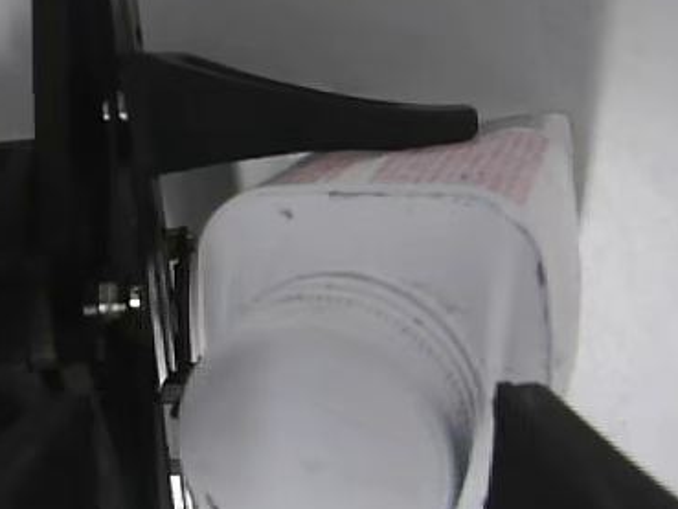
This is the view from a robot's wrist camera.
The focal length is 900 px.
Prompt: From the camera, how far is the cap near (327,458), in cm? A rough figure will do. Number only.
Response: 12

